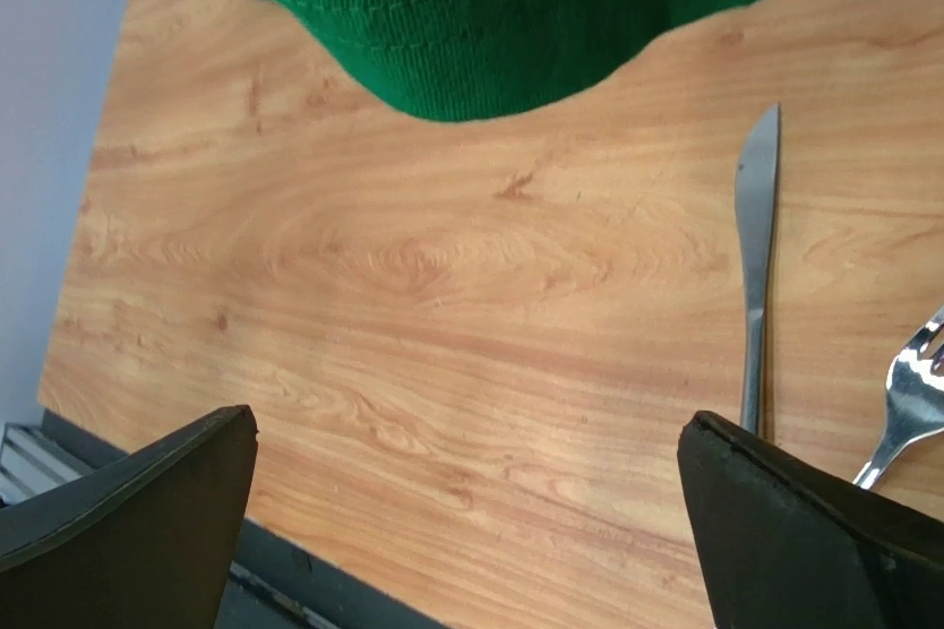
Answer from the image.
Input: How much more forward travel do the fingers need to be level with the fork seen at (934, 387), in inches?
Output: 1.4 in
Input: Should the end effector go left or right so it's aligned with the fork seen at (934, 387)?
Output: right
